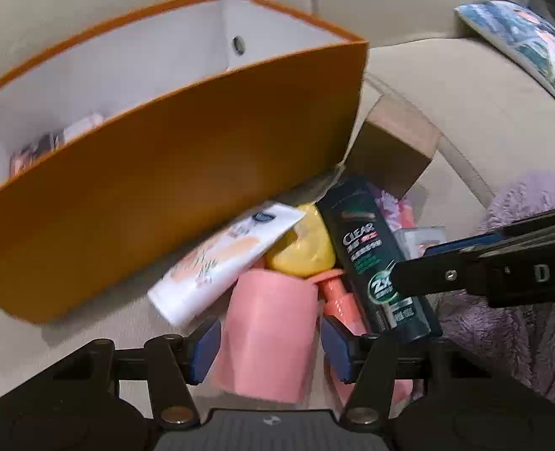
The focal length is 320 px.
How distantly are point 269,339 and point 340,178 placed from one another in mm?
159

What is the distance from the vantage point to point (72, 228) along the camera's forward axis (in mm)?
141

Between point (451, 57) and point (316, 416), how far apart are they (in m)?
0.619

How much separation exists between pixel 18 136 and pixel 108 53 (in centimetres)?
13.1

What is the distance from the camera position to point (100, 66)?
258 millimetres

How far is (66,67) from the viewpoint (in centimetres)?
23.3

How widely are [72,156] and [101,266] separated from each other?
86 millimetres

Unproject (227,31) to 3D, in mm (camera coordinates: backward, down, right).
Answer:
(-309, -222, -55)

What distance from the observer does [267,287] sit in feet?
0.588

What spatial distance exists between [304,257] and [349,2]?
1.345 ft

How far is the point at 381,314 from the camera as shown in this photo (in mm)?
176

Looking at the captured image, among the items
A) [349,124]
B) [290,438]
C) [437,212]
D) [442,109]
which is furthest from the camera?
[442,109]

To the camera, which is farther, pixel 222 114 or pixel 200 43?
pixel 200 43

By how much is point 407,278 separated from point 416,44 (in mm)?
528

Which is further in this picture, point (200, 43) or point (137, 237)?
point (200, 43)

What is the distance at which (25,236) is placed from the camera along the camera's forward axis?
0.397ft

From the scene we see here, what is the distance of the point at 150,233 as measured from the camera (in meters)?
0.188

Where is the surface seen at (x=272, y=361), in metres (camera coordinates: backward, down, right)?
(-0.159, 0.073, -0.002)

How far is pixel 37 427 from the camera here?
40 millimetres

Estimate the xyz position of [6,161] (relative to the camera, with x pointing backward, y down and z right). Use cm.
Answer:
(-23.9, -7.5, -28.6)

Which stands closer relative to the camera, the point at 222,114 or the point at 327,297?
the point at 222,114

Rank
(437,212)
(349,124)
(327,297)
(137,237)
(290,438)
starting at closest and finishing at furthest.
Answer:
1. (290,438)
2. (137,237)
3. (327,297)
4. (349,124)
5. (437,212)

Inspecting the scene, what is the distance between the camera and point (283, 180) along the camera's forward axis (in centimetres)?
24.1
